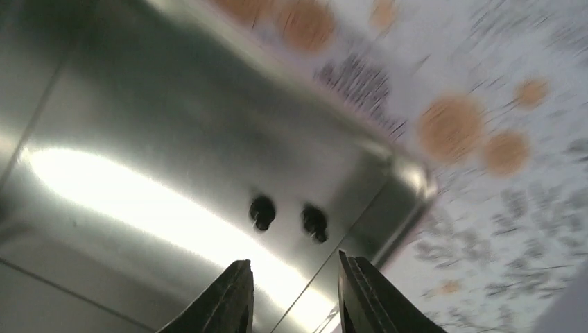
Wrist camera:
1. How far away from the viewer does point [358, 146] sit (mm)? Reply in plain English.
Measured from the camera, point [358, 146] is 173 millimeters away.
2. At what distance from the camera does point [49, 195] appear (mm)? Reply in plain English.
From the look of it, point [49, 195] is 164 millimeters from the camera.
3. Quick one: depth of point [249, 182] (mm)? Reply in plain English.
The distance from the camera to point [249, 182] is 173 millimeters.
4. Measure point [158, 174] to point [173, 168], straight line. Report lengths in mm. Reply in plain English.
The vector from point [158, 174] to point [173, 168] has a length of 9 millimeters.
